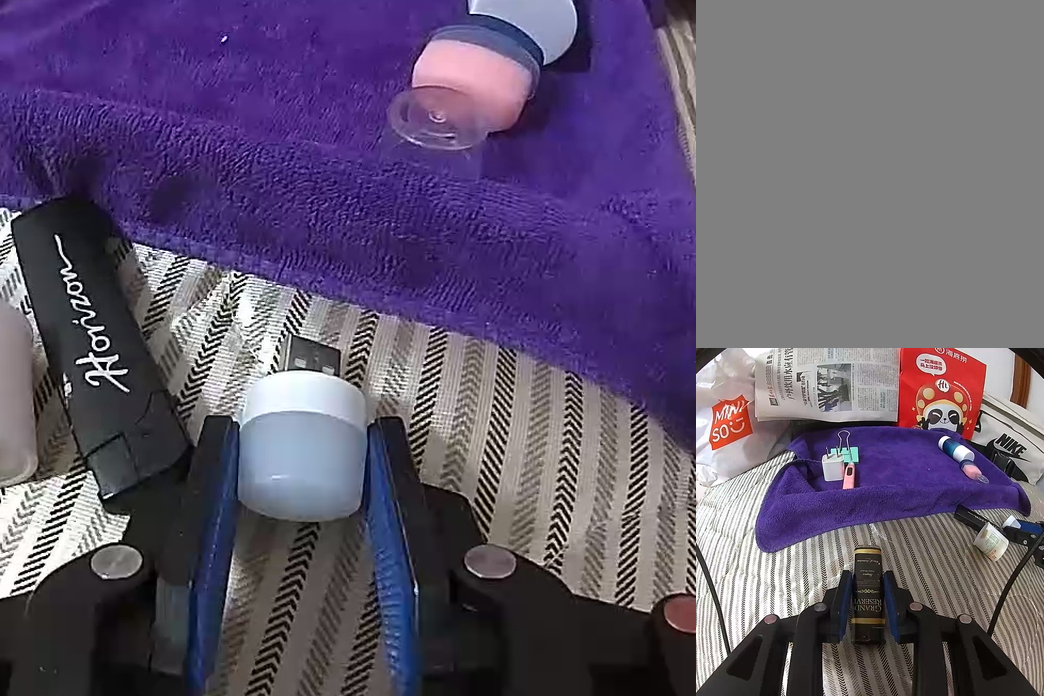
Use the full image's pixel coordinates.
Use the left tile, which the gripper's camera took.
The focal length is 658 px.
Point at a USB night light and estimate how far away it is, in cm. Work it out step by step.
Position in the image: (300, 441)
Endpoints: (238, 422), (367, 438)
Size in the image = √((367 − 238)² + (438 − 422)²) = 130 px
Physical size ≈ 2.3 cm
Depth = focal length × physical size / size in the image = 658 × 2.3 / 130 = 11.6 cm
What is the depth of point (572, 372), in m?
0.137
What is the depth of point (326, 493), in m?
0.107
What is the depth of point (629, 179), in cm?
13.2
